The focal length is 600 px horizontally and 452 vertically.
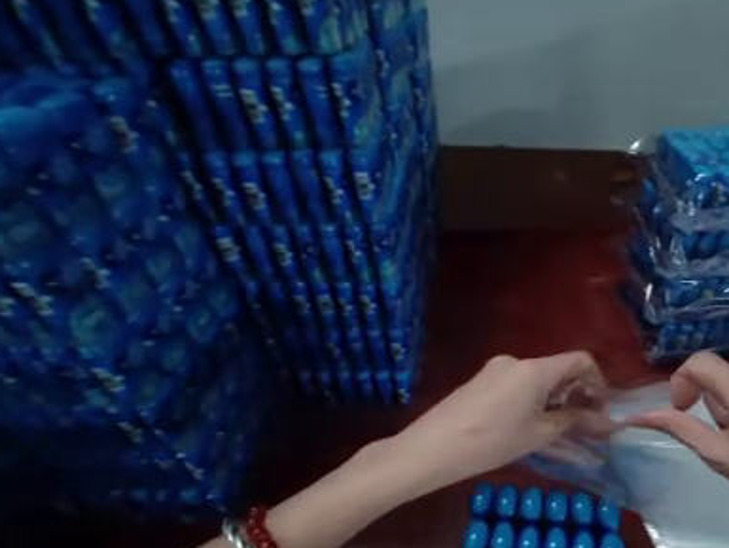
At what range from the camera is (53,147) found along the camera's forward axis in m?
0.350

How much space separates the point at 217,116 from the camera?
0.438m

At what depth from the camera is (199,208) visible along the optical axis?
0.486 metres

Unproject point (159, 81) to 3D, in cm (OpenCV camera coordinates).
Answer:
(-11.9, -15.6, 43.3)

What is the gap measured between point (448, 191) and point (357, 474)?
2.827 ft

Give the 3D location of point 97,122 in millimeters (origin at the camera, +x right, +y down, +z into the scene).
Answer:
(-136, -105, 379)

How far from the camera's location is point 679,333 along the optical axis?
601mm

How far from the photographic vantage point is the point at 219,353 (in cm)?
50.5

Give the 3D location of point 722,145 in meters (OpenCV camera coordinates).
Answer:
(0.349, -0.170, 0.540)

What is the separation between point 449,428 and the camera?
27.2 cm

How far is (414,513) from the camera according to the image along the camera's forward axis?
0.577 metres

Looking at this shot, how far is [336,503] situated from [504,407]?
0.094m

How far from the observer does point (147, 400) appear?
0.412 metres

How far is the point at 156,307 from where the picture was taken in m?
0.423
